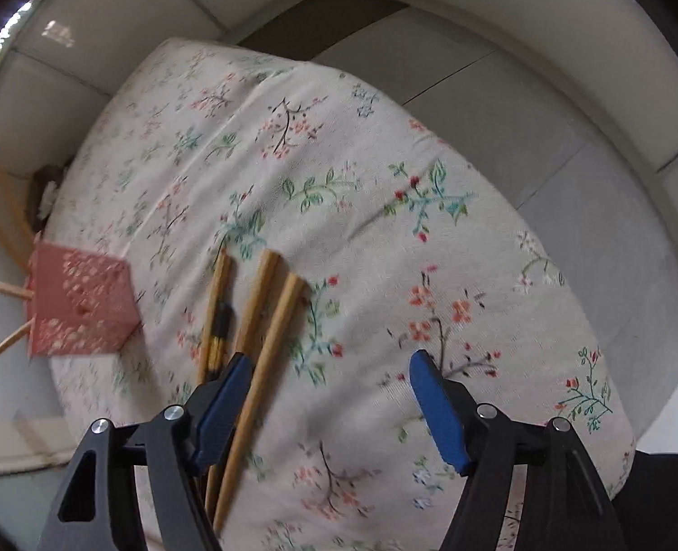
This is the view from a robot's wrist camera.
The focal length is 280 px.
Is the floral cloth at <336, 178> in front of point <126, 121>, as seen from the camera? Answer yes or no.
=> yes
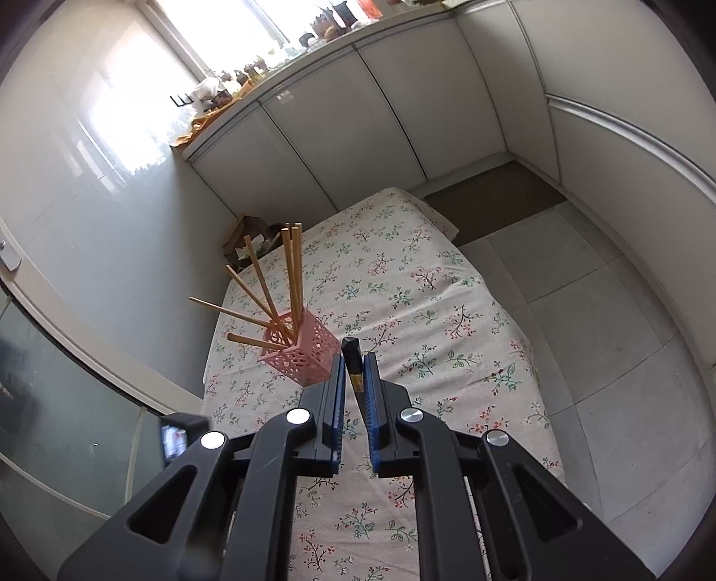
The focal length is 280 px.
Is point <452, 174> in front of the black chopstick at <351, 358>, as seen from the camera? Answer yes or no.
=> no
